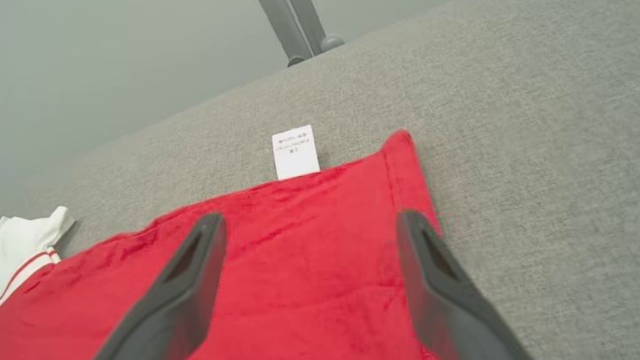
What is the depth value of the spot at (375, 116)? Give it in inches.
11.1 inches

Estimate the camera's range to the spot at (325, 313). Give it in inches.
7.5 inches

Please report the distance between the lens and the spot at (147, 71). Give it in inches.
26.5 inches

